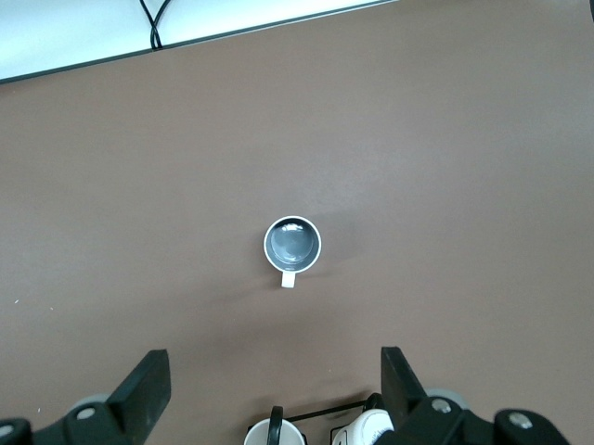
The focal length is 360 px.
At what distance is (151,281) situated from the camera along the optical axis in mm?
612

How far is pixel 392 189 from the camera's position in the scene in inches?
24.32

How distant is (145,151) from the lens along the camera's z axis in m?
0.612

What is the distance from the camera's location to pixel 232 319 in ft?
2.015

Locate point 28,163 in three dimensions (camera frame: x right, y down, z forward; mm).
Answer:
(-464, -103, 609)

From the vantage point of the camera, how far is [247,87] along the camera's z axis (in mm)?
615

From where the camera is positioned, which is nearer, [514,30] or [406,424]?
[406,424]

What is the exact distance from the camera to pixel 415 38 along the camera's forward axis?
2.030 feet

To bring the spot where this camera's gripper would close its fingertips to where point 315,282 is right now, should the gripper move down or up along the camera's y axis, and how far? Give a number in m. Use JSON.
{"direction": "down", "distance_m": 0.040}

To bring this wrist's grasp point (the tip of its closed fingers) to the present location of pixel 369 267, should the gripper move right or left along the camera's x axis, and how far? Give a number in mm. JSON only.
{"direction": "right", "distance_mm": 132}

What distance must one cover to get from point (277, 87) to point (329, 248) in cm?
29.1

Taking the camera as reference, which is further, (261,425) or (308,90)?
(308,90)

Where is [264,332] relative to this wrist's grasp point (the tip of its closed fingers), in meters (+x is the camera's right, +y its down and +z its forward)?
(-0.048, 0.126, 0.451)

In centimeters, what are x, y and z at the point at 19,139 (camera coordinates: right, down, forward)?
(-48.0, -14.5, 60.9)

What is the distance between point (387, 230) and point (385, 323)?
6.29 inches

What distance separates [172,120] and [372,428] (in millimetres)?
569

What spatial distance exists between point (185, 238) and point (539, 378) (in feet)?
2.171

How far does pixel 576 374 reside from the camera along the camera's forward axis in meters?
0.622

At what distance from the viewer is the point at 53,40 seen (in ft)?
1.946

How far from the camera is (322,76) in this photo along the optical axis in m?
0.616

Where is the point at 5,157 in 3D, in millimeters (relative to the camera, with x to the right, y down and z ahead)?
(-503, -114, 608)

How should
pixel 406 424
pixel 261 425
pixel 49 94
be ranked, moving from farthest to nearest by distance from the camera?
pixel 49 94
pixel 261 425
pixel 406 424

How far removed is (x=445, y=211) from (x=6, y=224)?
755mm

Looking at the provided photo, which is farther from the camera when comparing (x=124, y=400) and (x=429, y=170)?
(x=429, y=170)

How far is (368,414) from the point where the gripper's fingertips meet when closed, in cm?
40.2

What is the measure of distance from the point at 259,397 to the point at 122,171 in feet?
1.487

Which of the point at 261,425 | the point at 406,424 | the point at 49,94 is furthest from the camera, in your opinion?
the point at 49,94
